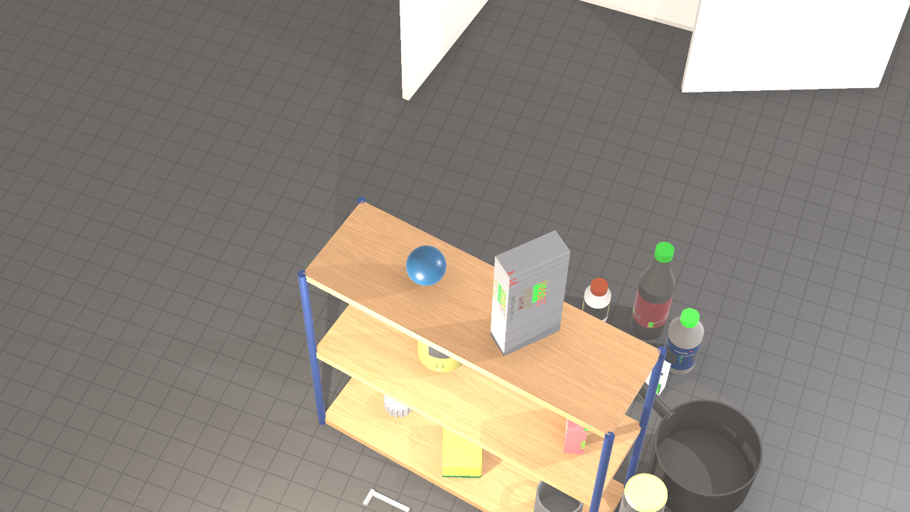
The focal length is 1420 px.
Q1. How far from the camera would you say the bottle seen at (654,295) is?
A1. 2.35 m

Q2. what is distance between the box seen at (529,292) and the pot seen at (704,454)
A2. 0.65 m

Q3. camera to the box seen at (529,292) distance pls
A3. 1.83 m

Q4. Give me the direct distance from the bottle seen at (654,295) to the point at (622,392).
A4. 0.47 m

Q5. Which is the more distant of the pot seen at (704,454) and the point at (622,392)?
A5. The pot seen at (704,454)

